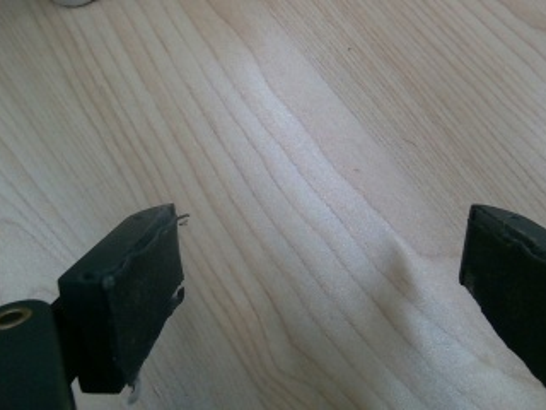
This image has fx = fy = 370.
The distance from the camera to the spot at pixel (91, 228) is 138 mm.
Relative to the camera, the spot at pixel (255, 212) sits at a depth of 138 mm.
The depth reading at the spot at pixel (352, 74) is 150 mm.
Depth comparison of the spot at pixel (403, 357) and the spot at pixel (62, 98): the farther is the spot at pixel (62, 98).
